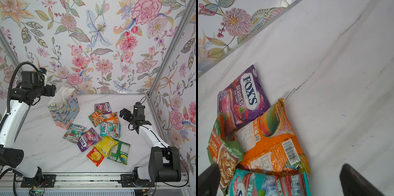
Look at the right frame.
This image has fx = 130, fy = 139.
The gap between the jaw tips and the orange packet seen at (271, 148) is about 13.4 cm.
